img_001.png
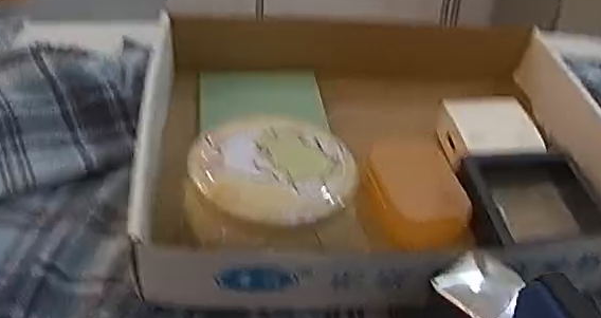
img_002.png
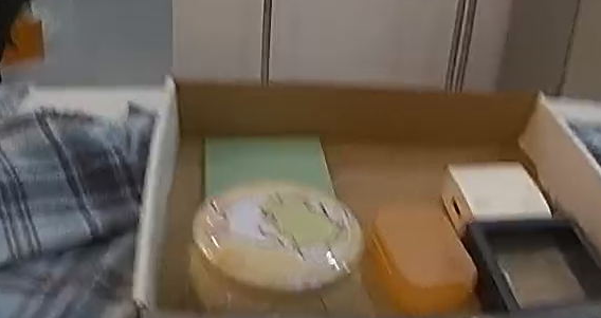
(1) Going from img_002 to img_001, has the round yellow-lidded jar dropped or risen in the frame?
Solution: risen
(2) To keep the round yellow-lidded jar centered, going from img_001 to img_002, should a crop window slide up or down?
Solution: down
